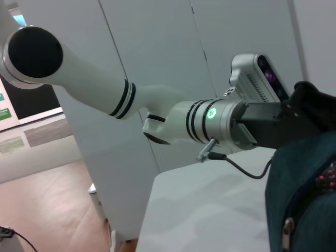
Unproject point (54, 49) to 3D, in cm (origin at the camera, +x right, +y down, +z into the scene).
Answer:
(-14.5, -9.7, 39.9)

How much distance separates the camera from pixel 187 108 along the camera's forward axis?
441 mm

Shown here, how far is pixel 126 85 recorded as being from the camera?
0.469 meters

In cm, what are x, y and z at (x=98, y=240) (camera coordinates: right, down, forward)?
(-44.1, 68.0, 191.7)

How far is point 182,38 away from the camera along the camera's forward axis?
1240 millimetres

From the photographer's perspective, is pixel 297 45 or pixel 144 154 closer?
pixel 297 45

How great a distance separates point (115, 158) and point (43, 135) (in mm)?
2979

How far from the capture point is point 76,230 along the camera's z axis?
6.973 feet

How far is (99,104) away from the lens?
1.486 feet

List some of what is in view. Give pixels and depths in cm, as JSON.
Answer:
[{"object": "wood-look floor", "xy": [48, 210], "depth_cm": 256.3}]

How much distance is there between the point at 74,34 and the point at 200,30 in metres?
0.505

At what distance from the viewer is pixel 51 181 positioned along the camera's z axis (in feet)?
10.503

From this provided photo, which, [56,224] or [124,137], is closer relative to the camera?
[124,137]

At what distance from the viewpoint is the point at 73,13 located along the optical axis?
1263 mm

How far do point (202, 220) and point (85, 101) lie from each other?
0.258 meters

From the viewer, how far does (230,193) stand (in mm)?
559

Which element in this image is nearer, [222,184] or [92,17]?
[222,184]

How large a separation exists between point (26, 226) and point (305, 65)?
2212 millimetres
